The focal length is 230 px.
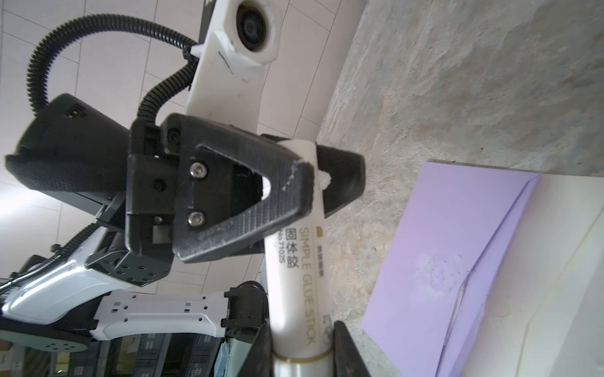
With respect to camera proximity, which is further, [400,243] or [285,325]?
[400,243]

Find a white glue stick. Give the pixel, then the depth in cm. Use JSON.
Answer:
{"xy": [301, 287], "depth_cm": 7.4}

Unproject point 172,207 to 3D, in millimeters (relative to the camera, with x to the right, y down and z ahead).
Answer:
(-66, 10, 114)

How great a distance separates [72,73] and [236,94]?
2.020 feet

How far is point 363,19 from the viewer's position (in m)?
0.58

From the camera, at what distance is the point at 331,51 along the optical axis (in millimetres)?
654

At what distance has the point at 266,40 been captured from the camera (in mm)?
143

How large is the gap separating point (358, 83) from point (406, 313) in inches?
17.00

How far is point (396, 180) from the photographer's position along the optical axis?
33.1 cm

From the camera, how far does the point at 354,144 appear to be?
0.46 meters

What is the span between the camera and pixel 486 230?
0.696 feet

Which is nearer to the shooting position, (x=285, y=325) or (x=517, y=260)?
(x=285, y=325)

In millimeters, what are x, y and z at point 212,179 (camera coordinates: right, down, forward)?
(-43, -3, 107)

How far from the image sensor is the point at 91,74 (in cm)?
51.7

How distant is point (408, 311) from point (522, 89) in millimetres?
239

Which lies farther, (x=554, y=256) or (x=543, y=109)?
(x=543, y=109)

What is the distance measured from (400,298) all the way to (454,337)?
65 millimetres

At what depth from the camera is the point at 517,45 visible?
24.6 cm
